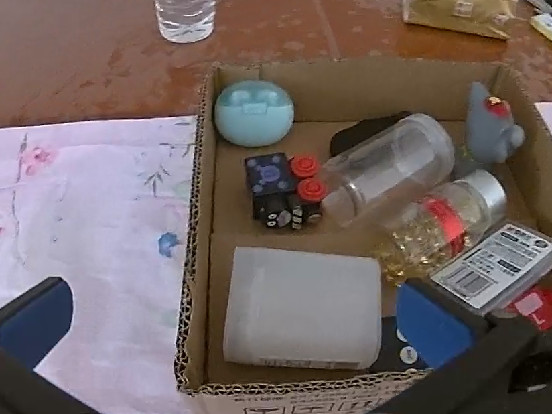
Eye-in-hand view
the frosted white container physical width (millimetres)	82
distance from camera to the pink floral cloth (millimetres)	378
